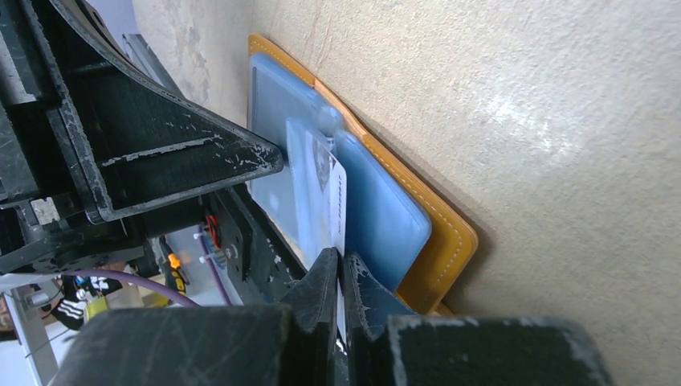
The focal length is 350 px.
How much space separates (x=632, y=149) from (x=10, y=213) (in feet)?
1.16

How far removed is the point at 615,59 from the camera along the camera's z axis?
0.07 m

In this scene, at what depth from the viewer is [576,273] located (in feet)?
0.30

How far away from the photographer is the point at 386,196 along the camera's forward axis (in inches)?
4.91

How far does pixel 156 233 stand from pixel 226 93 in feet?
0.48

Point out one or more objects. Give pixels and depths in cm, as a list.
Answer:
- white card (336, 197): 13.9 cm

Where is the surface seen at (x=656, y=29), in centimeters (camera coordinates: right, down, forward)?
(5.9, -3.2, 6.6)

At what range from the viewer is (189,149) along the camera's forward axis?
0.536 ft

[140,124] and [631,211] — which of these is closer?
[631,211]

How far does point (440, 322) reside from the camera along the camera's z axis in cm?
3.3

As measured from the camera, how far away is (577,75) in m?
0.08

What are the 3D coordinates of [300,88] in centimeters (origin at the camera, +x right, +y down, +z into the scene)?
(-2.1, -5.0, 16.0)

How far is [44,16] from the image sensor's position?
134mm

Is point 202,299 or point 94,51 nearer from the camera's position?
point 94,51

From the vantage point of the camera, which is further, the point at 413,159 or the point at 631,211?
the point at 413,159

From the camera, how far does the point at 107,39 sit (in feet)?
0.53

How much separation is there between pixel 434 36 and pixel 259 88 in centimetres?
11.2

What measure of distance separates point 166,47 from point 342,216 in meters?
0.33
